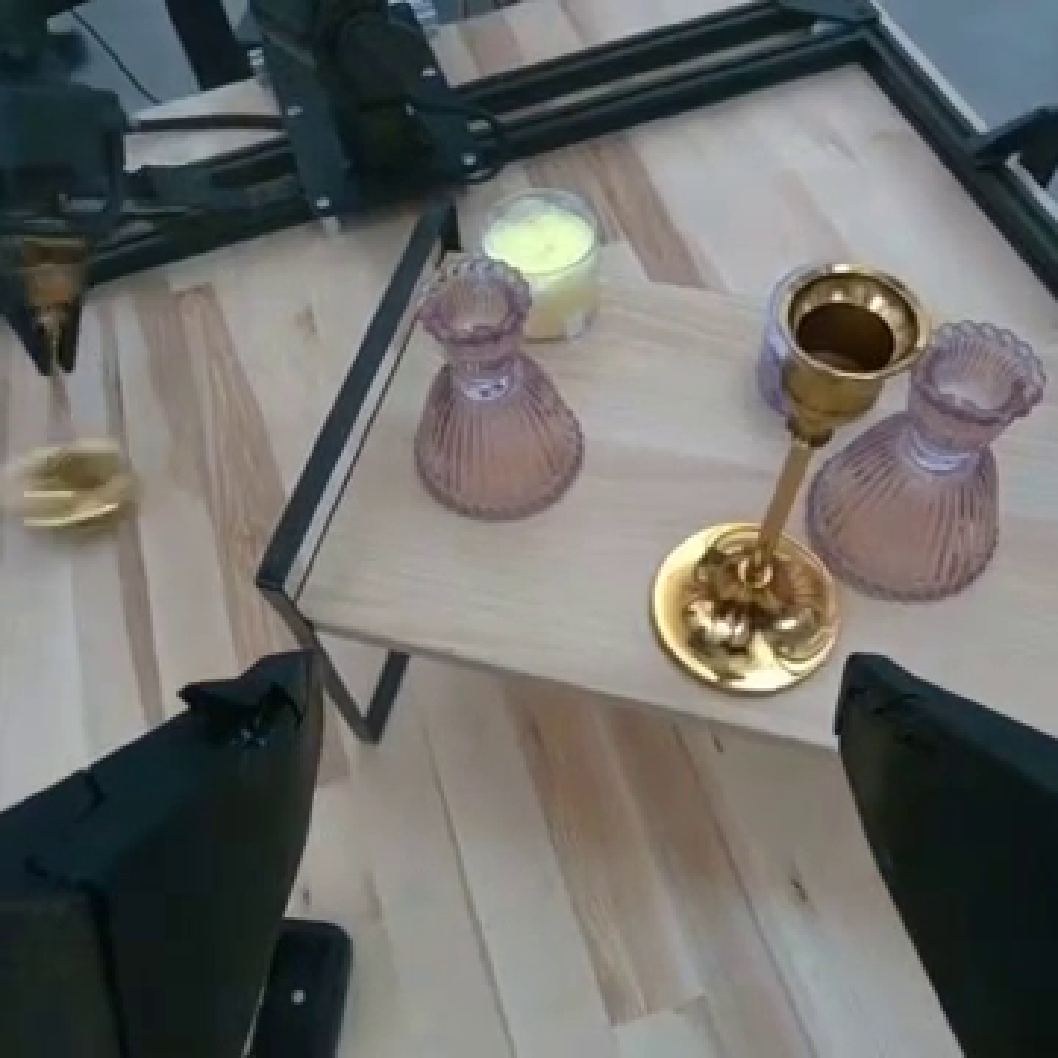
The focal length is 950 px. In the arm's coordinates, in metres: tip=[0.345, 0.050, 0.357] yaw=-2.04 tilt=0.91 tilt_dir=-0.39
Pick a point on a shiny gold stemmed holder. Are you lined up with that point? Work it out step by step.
Shiny gold stemmed holder: at (745, 606)
Going straight down, the gripper lands at: (610, 1002)
Error right in the image ≈ 0.056 m
Error up in the image ≈ 0.115 m
Image right, in the arm's axes = (cos(yaw), sin(yaw)) = (cos(-2.04), sin(-2.04)) = (-0.452, -0.892)
Image up, in the arm's axes = (-sin(yaw), cos(yaw)) = (0.892, -0.452)
Move = error right · image right + error up · image up = 0.056 · (-0.452, -0.892) + 0.115 · (0.892, -0.452) = (0.077, -0.102) m
New position = tip + move = (0.345, 0.050) + (0.077, -0.102) = (0.422, -0.052) m
Distance to move = √(0.077² + (-0.102)²) = 0.128 m
Lined up (within 0.02 m)? 0.128 ≥ 0.02, so no
